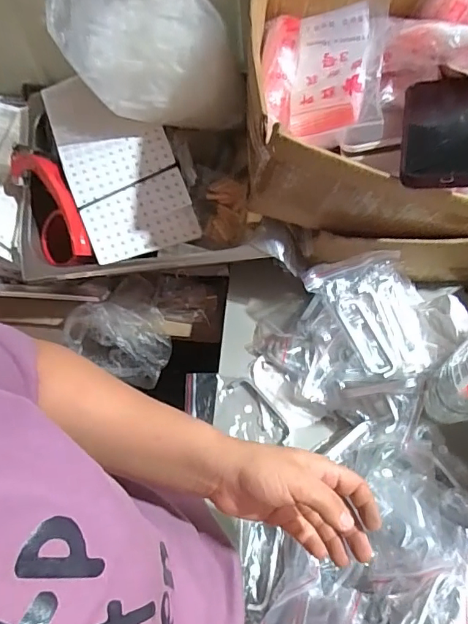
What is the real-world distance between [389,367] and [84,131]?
1.510 feet

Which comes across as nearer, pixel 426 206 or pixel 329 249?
pixel 426 206

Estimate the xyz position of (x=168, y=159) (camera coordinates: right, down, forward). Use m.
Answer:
(-0.071, -0.173, 0.611)

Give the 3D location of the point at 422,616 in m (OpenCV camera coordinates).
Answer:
(0.156, 0.253, 0.332)

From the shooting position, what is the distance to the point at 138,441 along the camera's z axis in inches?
13.97

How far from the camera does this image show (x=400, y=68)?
51.3 centimetres

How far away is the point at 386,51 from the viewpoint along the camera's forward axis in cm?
50.7

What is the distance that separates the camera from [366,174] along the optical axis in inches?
17.42

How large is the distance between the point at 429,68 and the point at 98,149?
0.382m

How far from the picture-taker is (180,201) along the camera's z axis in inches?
23.89

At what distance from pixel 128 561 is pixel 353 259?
0.401 metres

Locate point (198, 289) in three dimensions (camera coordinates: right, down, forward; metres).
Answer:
(-0.046, -0.026, 0.708)

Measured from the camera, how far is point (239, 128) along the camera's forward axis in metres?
0.641

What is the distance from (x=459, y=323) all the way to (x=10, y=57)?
696 mm

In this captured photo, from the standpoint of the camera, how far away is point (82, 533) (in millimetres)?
230

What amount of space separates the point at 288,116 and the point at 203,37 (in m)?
0.114

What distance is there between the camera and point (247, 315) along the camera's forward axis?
2.058ft

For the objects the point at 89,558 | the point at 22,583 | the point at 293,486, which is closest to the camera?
the point at 22,583

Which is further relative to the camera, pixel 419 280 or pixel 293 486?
pixel 419 280

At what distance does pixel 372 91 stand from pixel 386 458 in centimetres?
37.8

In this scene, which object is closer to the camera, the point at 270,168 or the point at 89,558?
the point at 89,558

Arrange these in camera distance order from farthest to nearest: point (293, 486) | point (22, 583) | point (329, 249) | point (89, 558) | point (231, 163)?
point (231, 163), point (329, 249), point (293, 486), point (89, 558), point (22, 583)

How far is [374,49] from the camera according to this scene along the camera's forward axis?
1.668 feet
